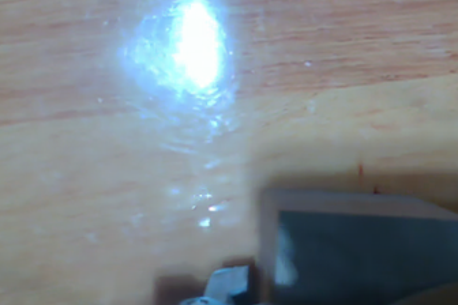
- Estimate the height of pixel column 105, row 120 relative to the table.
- 0.000 m
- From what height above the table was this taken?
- 0.238 m
